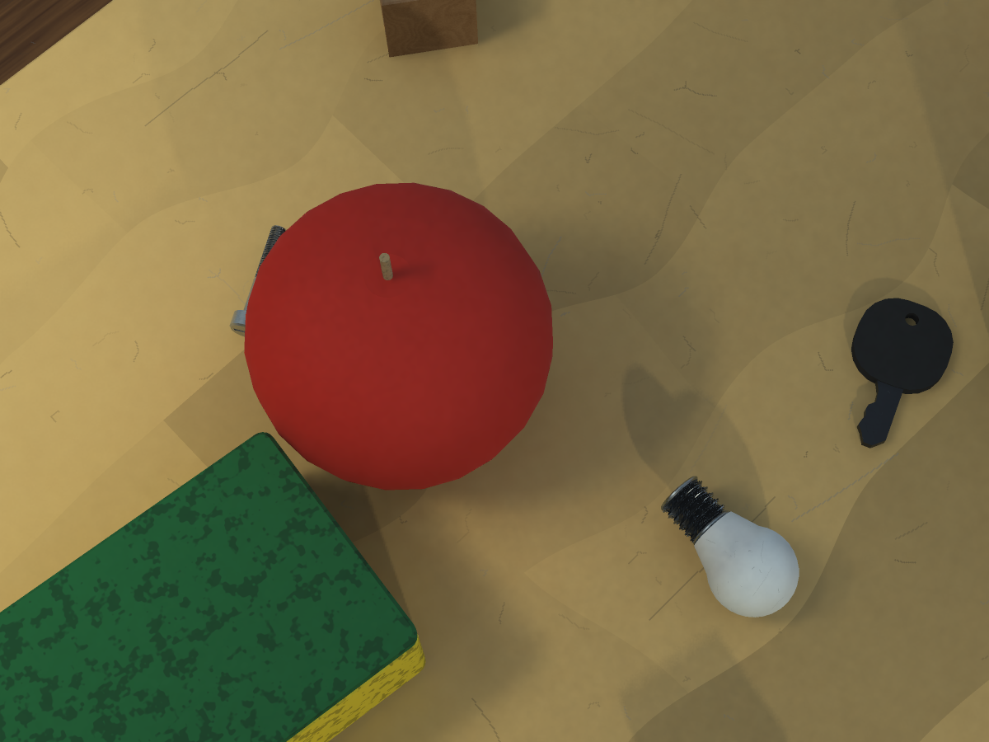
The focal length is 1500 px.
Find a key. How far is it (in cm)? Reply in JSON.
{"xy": [897, 359], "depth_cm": 43.8}
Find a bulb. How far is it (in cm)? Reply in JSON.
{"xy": [735, 552], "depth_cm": 39.8}
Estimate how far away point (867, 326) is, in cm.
44.2
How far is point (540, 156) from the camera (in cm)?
46.9
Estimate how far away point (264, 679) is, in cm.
37.0
